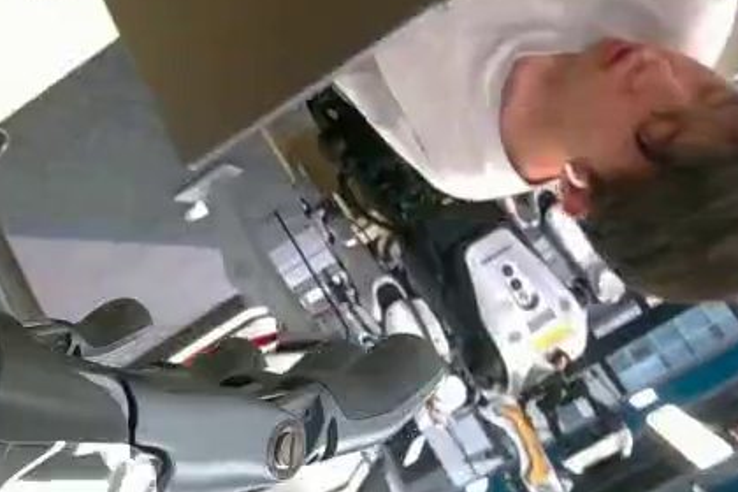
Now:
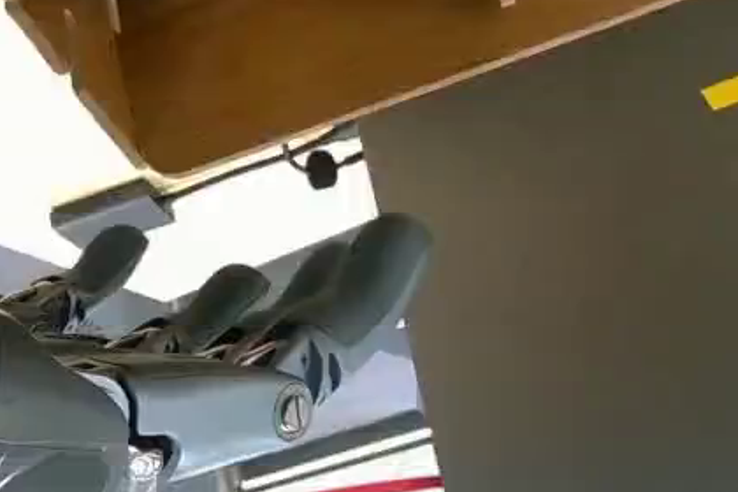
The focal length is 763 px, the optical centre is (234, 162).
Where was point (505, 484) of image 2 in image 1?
[206, 111]
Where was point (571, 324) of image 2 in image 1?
out of view
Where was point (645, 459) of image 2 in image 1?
[294, 59]
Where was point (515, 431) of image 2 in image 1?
[209, 75]
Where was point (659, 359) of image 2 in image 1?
out of view
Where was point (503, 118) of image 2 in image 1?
out of view
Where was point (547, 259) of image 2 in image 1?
out of view
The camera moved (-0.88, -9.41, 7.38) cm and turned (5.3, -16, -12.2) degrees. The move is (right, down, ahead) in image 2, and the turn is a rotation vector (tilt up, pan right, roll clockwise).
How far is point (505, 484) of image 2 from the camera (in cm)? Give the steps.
In image 1: (206, 111)
Lens distortion: small
Without the rotation = (206, 111) rotated by (-5.3, 16, 12.2) degrees = (425, 199)
Disparity in y = 199 - 484 = -285 px
Pixels from centre = 199 - 162 = 37 px
Depth = (focal length × move down - pixels from centre × move ahead) / disparity = (763 × (-9.41) - 37 × 7.38) / (-285) = (-7179.83 - 273.06) / (-285) = -7452.89 / (-285) = 26.2 cm
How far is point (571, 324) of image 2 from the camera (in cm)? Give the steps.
In image 1: out of view, so can't triangulate
Depth ≈ 28.0 cm
